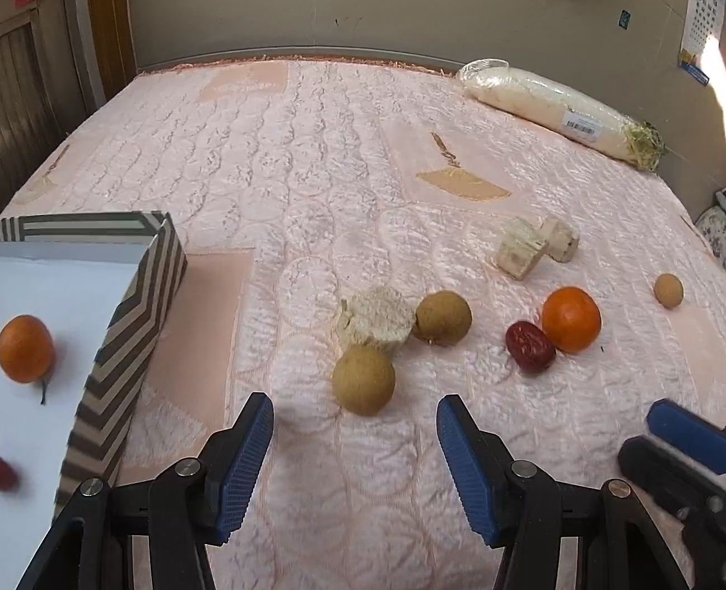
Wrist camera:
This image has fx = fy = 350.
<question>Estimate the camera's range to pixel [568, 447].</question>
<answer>I'd estimate 12.8 centimetres.</answer>
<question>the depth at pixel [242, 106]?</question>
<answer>29.6 centimetres.</answer>
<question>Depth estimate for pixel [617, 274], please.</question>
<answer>The camera is 21.1 centimetres from pixel [617, 274].</answer>
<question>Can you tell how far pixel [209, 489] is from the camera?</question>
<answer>Approximately 6.5 centimetres.</answer>
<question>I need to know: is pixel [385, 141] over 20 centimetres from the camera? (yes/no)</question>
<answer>Yes</answer>
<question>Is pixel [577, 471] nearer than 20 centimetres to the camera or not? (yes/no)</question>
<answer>Yes</answer>
